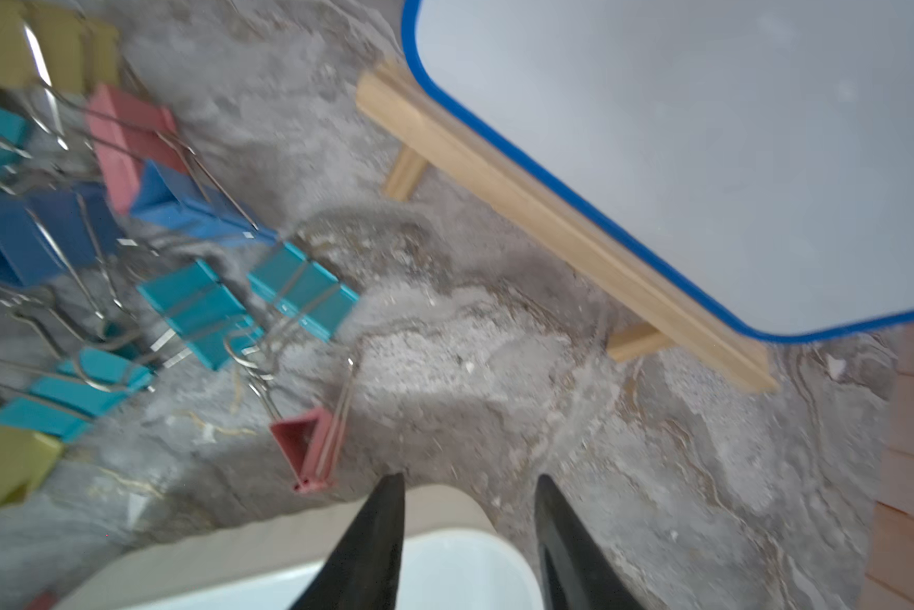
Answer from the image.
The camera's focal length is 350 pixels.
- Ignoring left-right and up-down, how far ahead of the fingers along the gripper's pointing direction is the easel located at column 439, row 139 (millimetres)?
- 91 millimetres
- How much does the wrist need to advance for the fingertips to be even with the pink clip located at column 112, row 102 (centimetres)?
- 12.1 centimetres
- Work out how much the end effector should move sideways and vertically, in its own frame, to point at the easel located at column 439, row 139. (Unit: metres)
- left: 0.014 metres and up: 0.076 metres
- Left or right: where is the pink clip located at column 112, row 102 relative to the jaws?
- left
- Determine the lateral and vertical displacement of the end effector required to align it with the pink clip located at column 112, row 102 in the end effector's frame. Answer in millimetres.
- left: 170 millimetres and up: 89 millimetres
